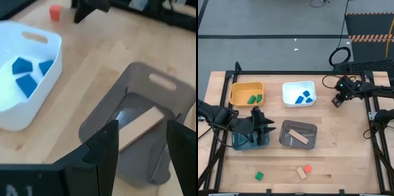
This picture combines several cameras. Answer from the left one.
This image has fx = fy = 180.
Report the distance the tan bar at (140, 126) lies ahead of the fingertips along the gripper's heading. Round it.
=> around 20 cm
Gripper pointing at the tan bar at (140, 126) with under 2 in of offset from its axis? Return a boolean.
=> false
